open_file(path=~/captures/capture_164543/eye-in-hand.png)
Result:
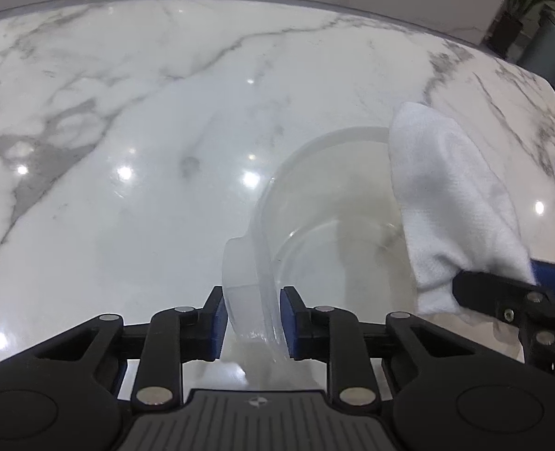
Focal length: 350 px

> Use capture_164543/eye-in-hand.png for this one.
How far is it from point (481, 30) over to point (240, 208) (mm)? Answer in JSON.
{"result_mm": 1761}
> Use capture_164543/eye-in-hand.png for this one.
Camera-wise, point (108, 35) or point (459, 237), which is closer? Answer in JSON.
{"result": "point (459, 237)"}
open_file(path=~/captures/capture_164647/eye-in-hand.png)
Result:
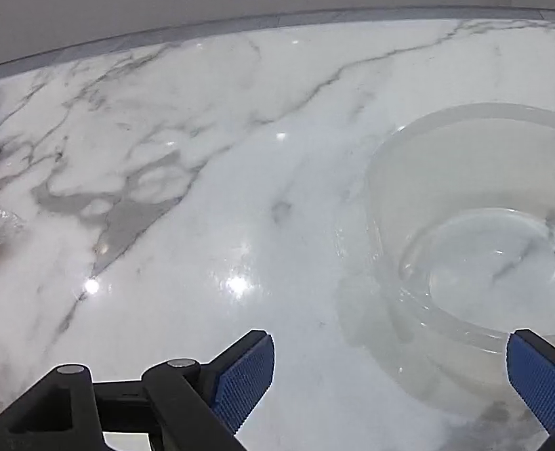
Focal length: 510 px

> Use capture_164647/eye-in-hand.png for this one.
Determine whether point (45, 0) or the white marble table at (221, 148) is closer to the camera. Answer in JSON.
{"result": "white marble table at (221, 148)"}
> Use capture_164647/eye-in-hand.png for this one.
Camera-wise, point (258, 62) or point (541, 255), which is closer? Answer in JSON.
{"result": "point (541, 255)"}
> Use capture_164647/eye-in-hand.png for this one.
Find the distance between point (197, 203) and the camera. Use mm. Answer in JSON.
{"result_mm": 394}
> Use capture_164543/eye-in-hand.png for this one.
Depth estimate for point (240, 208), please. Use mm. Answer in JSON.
{"result_mm": 251}
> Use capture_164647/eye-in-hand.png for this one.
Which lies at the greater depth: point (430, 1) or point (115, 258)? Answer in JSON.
{"result": "point (430, 1)"}
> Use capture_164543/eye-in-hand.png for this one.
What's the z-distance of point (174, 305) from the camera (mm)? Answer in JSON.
{"result_mm": 211}
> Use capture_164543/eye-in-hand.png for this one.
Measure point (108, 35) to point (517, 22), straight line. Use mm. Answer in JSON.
{"result_mm": 1918}
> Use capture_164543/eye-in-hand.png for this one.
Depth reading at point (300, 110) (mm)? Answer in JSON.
{"result_mm": 309}
